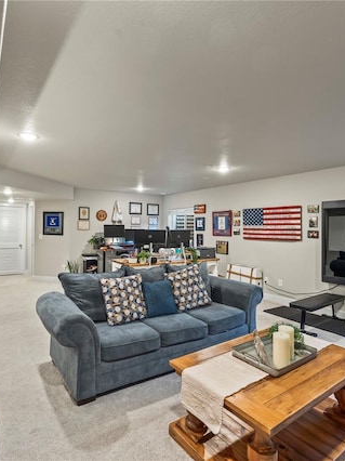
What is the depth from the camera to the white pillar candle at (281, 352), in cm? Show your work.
Edge pixels: (282, 331), (282, 368)
Actual size parallel to the image plane ≈ 23.4 cm
Size in pixels = 368 - 331 = 37 px
Focal length ≈ 290 px
Distance from the camera = focal length · actual size / size in pixels = 290 · 23.4 / 37 = 183.4 cm
